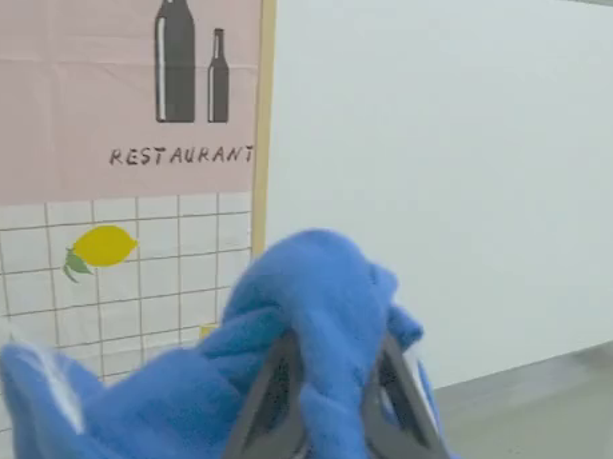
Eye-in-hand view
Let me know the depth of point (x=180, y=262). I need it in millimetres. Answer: Estimated at 774 millimetres.
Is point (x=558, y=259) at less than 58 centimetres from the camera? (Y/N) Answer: N
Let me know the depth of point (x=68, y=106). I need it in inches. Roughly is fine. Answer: Approximately 26 inches.
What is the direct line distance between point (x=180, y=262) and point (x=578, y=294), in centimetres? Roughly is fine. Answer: Straight line: 94 centimetres.
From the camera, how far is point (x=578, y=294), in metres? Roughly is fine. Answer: Depth: 1.36 metres.
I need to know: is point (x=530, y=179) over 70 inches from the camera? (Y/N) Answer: N
